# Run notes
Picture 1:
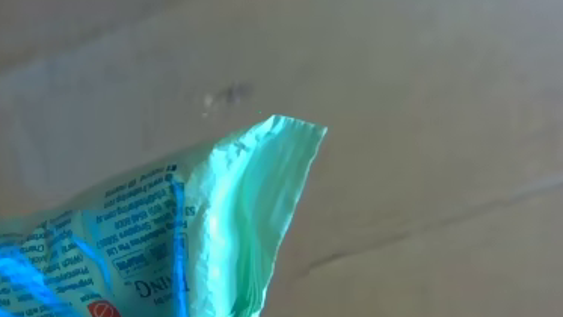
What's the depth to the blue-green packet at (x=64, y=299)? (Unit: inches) 3.9 inches
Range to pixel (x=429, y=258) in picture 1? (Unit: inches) 10.5 inches
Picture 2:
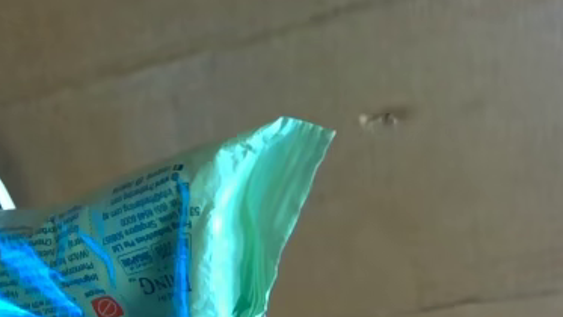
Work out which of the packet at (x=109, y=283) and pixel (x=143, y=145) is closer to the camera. the packet at (x=109, y=283)
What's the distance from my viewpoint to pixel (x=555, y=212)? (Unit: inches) 9.1 inches
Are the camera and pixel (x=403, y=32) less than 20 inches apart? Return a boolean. true
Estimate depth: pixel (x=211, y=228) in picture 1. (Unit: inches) 3.5 inches
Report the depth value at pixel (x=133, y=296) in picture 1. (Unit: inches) 3.8 inches
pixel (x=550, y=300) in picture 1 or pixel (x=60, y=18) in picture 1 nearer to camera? pixel (x=60, y=18) in picture 1
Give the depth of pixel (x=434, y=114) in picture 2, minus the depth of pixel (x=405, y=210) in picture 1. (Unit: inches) -1.4 inches
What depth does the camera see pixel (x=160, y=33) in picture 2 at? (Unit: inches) 8.0 inches
